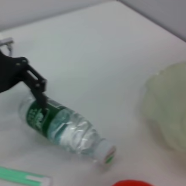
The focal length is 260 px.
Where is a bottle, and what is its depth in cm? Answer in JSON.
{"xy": [65, 127], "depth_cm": 38.9}
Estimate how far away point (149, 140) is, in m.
0.412
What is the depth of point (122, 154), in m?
0.399
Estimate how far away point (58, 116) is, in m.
0.399
